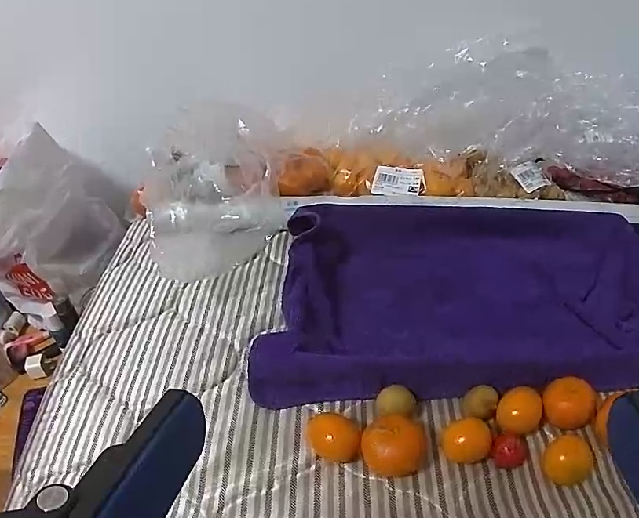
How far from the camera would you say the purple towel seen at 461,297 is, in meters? 0.414 m.
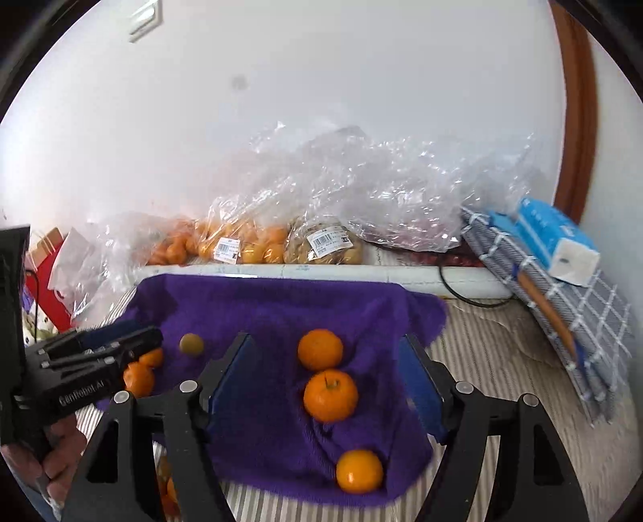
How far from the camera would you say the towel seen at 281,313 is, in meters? 0.274 m.
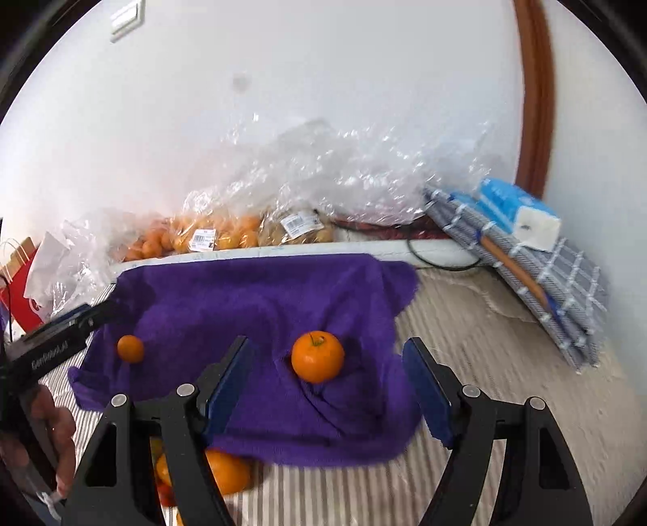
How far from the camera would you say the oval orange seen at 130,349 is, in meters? 0.196 m.
